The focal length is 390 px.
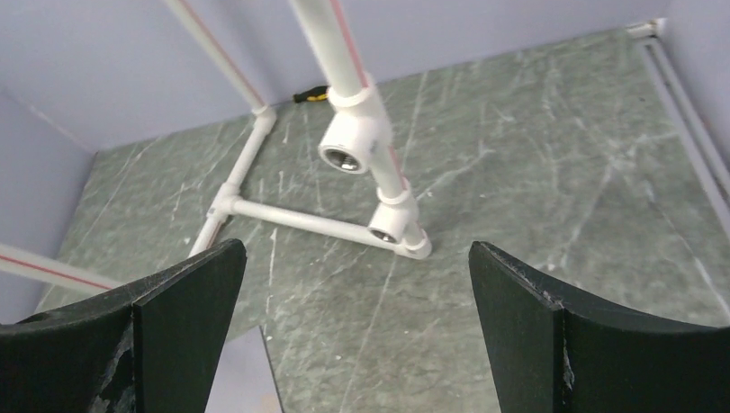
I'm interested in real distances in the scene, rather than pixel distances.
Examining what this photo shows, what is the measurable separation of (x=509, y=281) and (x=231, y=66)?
64.1 cm

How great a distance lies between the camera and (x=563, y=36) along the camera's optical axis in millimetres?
639

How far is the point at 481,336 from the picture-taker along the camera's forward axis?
0.48 metres

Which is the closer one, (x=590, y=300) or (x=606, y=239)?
(x=590, y=300)

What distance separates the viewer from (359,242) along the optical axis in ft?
1.89

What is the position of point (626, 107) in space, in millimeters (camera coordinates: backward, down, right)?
(-552, -143, 378)

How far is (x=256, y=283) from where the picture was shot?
617 mm

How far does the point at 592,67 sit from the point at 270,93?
57.1 centimetres

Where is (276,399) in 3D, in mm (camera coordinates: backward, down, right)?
(-523, 257, -117)

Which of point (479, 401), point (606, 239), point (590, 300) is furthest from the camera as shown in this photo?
point (606, 239)

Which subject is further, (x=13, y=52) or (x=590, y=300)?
(x=13, y=52)

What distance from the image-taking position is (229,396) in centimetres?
54.7

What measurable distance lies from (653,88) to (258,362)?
0.69m

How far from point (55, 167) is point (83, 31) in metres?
0.35

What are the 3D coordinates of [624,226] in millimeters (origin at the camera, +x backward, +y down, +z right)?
(-483, 25, 326)

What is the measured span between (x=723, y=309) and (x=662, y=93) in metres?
0.31

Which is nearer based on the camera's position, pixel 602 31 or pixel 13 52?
pixel 602 31

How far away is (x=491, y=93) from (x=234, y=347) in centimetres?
56.6

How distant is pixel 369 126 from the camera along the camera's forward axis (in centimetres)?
27.6

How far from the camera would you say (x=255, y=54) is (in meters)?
0.69

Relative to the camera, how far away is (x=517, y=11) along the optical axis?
603 millimetres

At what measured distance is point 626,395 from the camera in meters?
0.06

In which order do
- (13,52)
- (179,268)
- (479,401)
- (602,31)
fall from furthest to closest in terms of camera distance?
(13,52)
(602,31)
(479,401)
(179,268)
